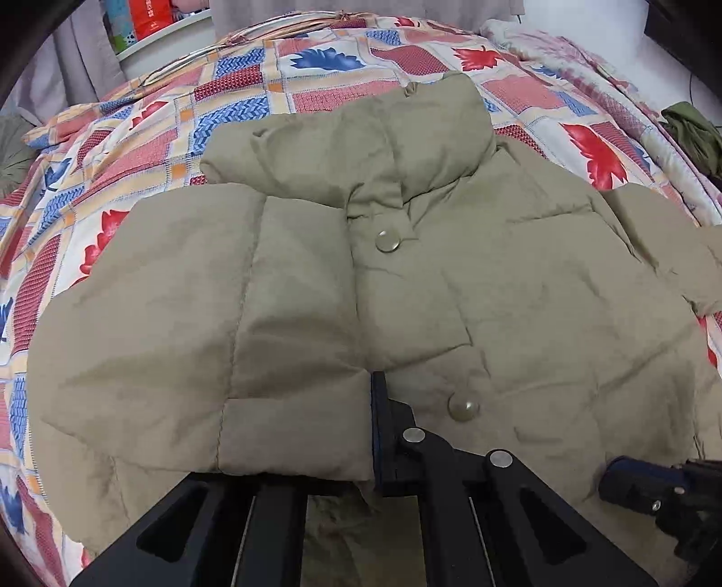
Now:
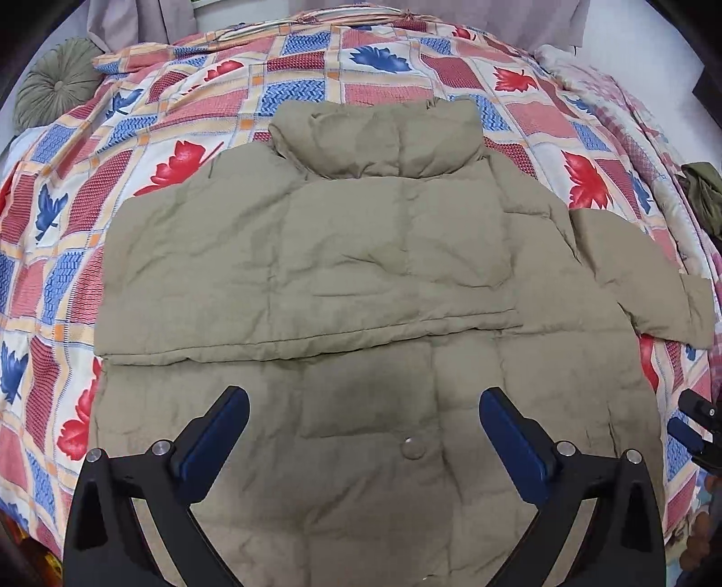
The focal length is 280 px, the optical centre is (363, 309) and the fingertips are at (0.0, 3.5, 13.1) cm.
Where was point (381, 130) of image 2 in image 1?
[357, 134]
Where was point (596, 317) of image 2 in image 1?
[669, 324]
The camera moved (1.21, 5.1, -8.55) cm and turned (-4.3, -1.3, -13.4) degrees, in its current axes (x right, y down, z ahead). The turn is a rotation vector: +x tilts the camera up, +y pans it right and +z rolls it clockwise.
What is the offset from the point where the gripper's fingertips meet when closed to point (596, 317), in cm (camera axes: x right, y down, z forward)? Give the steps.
In image 1: (669, 324)
Lens distortion: too large to triangulate
Depth by eye ≈ 19.7 cm
Right of the camera ≈ 22.1 cm
Down from the camera ≈ 0.8 cm
Offset = (right, down, depth) − fingertips = (22.1, 0.8, 19.7) − (0.0, 3.5, 13.1) = (22.1, -2.7, 6.6) cm
Would closing now pinch that exact spot? no
